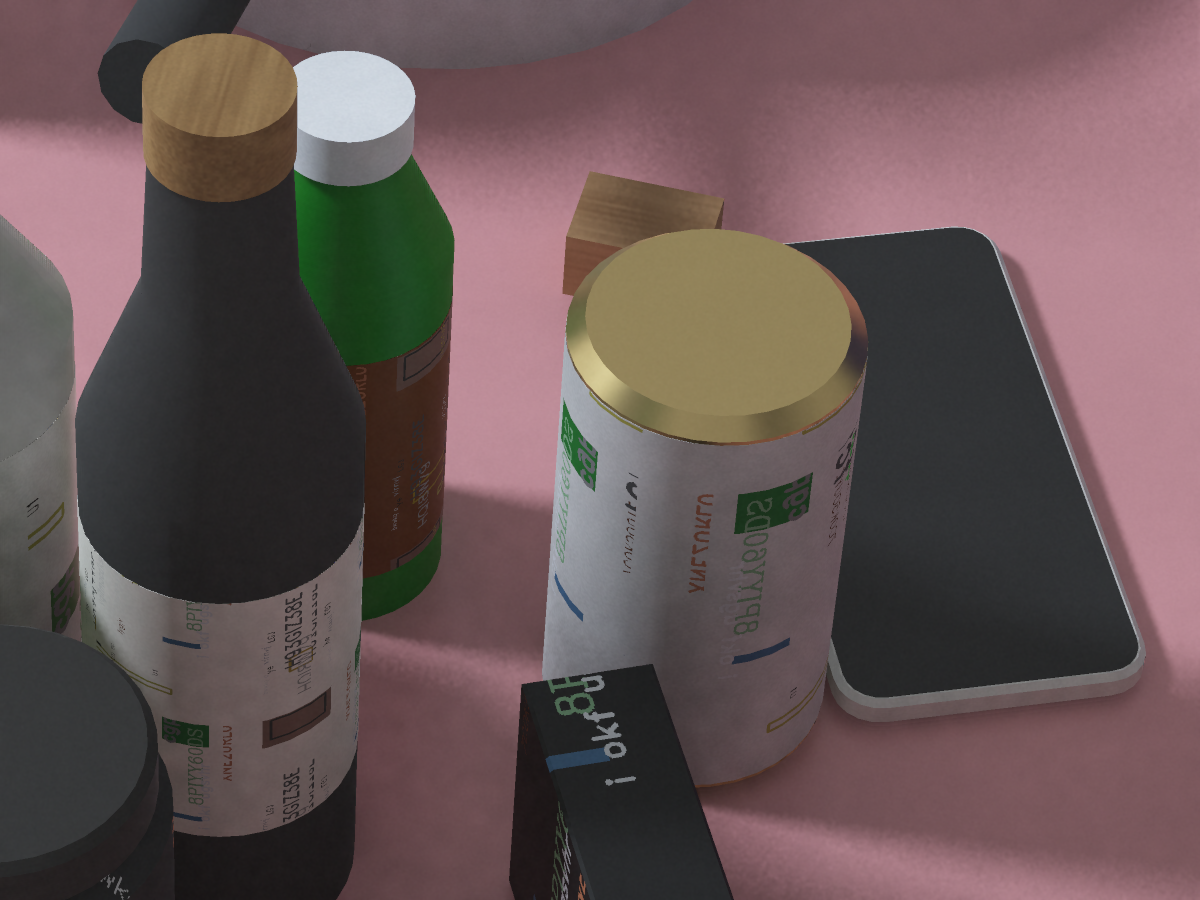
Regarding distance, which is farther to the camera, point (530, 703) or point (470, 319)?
point (470, 319)

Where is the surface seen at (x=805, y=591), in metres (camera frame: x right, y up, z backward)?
(0.046, -0.032, -1.090)

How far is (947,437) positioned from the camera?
1.201 m

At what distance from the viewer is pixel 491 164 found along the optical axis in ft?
4.175

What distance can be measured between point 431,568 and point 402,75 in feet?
0.466

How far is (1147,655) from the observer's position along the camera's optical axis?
1.165m

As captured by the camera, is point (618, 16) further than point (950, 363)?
Yes

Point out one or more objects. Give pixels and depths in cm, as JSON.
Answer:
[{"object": "phone", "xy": [964, 501], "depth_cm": 118.6}]

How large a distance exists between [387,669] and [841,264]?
17.5 cm

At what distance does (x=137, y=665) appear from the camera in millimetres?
1027

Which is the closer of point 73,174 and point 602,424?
point 602,424

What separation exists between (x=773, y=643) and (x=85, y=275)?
237mm

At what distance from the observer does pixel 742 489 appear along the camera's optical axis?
3.454 feet

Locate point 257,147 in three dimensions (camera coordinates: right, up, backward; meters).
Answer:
(-0.066, 0.058, -0.938)

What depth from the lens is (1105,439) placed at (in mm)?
1215

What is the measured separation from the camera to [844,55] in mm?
1310

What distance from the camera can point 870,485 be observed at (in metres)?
1.188

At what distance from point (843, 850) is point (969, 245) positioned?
19.8 centimetres
